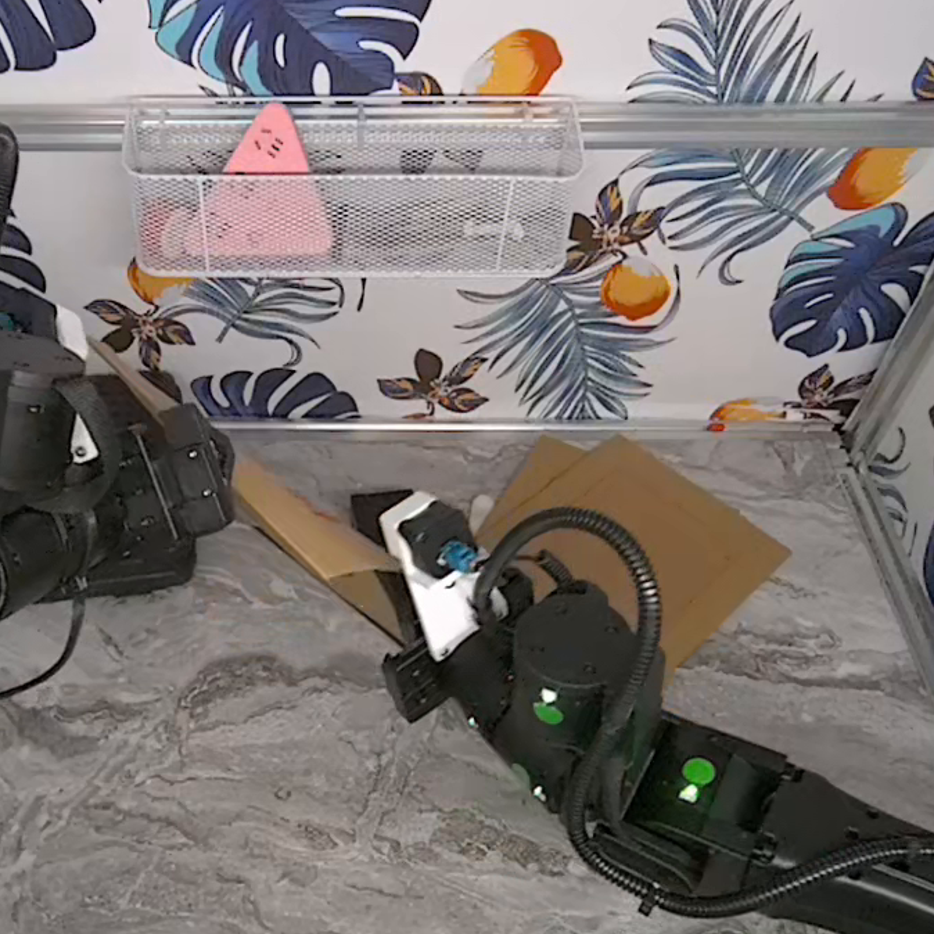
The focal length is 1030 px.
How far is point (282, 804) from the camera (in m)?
0.945
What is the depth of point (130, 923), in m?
0.876
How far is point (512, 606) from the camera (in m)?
0.616
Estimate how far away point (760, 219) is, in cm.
105.2
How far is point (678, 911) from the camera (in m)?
0.507
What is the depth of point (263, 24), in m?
0.897
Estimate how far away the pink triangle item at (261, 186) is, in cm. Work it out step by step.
Actual span ≈ 12.0 cm
Opposite edges: (261, 115), (261, 257)
Span in pixels = 257 − 115 = 142 px
Distance = focal length × actual span / span in pixels = 1030 × 12.0 / 142 = 87.0 cm
